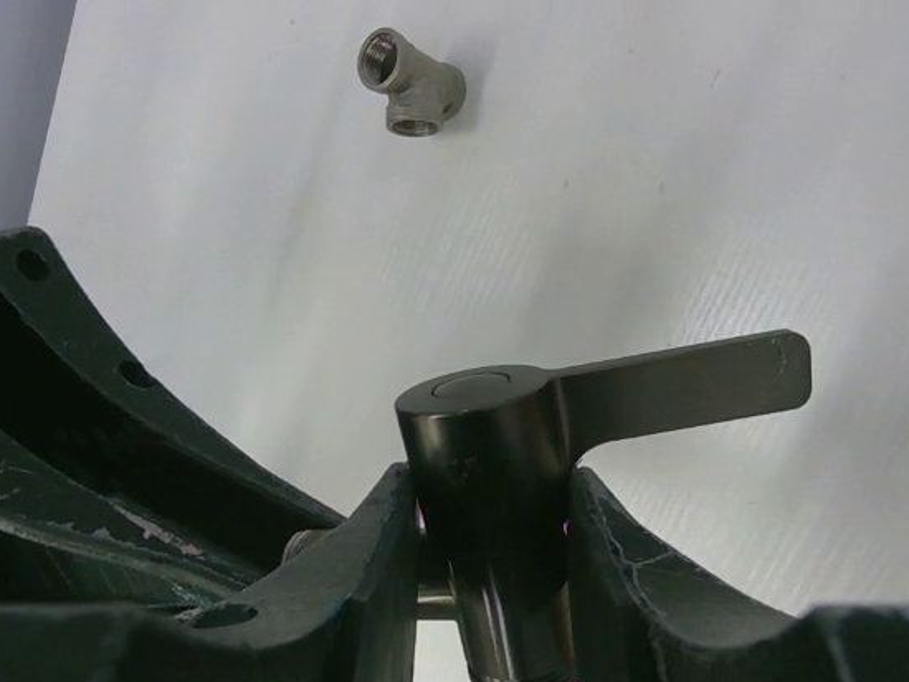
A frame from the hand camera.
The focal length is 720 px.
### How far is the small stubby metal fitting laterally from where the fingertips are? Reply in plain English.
Close to 3.4 centimetres to the left.

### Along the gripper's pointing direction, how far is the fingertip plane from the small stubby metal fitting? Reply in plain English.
Around 21.6 centimetres to go.

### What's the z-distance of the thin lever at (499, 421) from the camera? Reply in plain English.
The camera is 12.5 centimetres from the thin lever at (499, 421).

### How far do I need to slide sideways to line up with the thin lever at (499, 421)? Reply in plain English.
0.1 centimetres to the right.

